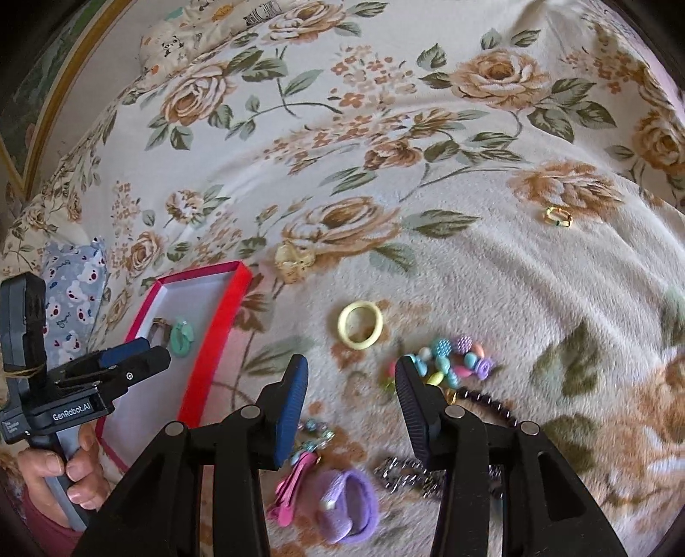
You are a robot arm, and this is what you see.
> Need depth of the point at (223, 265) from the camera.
30.8 cm
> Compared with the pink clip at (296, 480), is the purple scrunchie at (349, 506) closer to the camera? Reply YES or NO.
YES
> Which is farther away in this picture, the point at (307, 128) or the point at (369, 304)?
The point at (307, 128)
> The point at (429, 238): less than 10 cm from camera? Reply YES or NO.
NO
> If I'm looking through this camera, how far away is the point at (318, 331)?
21.6 cm
